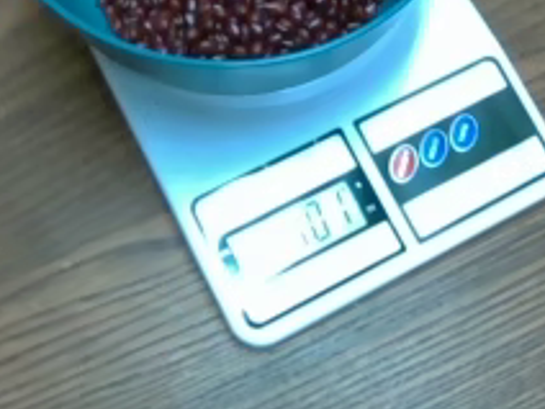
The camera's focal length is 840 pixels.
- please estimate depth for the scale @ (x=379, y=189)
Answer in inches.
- Approximately 13.0 in.
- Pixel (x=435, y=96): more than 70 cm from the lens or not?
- No
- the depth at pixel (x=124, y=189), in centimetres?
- Close to 35.2 cm.
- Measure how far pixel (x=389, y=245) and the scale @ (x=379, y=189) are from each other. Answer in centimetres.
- Looks like 2.3 cm.
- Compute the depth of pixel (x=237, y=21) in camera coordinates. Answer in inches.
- It's 12.5 in away.
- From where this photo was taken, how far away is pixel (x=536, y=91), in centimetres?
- Its depth is about 36.3 cm.
